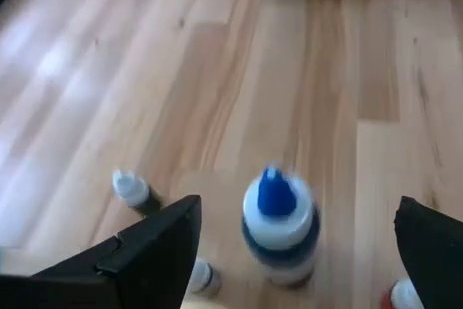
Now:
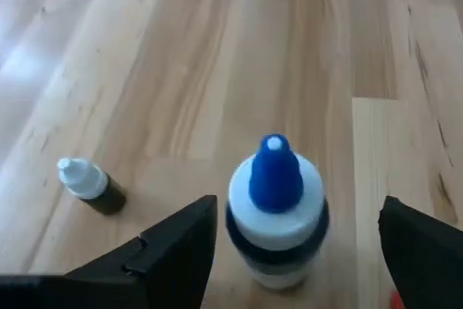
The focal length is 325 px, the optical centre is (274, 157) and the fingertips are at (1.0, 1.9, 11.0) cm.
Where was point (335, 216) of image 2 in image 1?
[337, 221]
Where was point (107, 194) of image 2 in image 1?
[148, 201]
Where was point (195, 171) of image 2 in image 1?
[220, 183]
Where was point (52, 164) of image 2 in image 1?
[104, 174]
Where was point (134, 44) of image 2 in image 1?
[172, 71]
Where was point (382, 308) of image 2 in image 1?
[373, 304]
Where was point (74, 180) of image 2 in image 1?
[124, 190]
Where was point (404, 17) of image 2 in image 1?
[409, 48]
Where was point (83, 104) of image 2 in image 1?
[128, 123]
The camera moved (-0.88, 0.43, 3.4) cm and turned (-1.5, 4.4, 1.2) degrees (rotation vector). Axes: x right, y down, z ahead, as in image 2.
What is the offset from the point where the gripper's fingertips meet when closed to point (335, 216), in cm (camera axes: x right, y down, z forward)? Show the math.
Same point in image 1: (337, 221)
Lens distortion: small
Corrected for the turn = (337, 221) rotated by (1.5, -4.4, -1.2) degrees = (312, 210)
Parallax in x = 312 − 335 = -23 px
Pixels from centre = 312 − 274 = 38 px
Depth = (focal length × move right − pixels from centre × move ahead) / parallax = (325 × (-0.88) − 38 × 3.4) / (-23) = (-286 − 129.2) / (-23) = -415.2 / (-23) = 18.1 cm
Right of the camera = (x − centre x) × depth / focal length = (335 − 274) × 18.1 / 325 = 3.4 cm
Down from the camera = (y − centre y) × depth / focal length = (216 − 157) × 18.1 / 325 = 3.3 cm
From the fingertips = (right, down, depth) − fingertips = (3.4, 3.3, 18.1) − (1.0, 1.9, 11.0) = (2.4, 1.4, 7.1) cm
If I closed now, would that point be between the fingertips? no
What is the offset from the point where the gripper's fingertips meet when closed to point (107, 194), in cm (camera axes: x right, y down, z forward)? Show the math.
Same point in image 1: (148, 201)
Lens distortion: small
Corrected for the turn = (148, 201) rotated by (1.5, -4.4, -1.2) degrees = (120, 197)
Parallax in x = 120 − 107 = 13 px
Pixels from centre = 120 − 274 = -154 px
Depth = (focal length × move right − pixels from centre × move ahead) / parallax = (325 × (-0.88) − (-154) × 3.4) / 13 = (-286 − (-523.6)) / 13 = 237.6 / 13 = 18.3 cm
Right of the camera = (x − centre x) × depth / focal length = (107 − 274) × 18.3 / 325 = -9.4 cm
Down from the camera = (y − centre y) × depth / focal length = (194 − 157) × 18.3 / 325 = 2.1 cm
From the fingertips = (right, down, depth) − fingertips = (-9.4, 2.1, 18.3) − (1.0, 1.9, 11.0) = (-10.4, 0.2, 7.3) cm
If I closed now, would that point be between the fingertips? no
